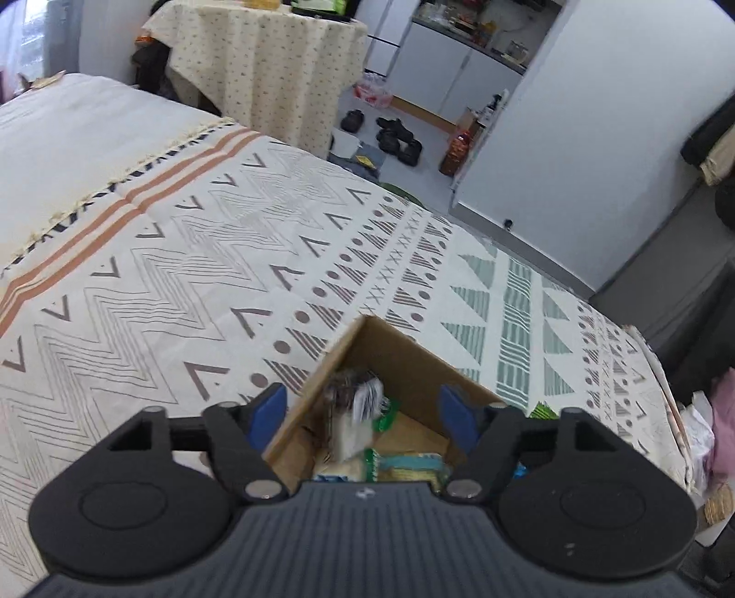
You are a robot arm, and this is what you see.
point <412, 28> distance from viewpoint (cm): 184
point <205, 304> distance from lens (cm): 34
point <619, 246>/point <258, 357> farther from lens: point <619, 246>
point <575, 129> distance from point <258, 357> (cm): 147
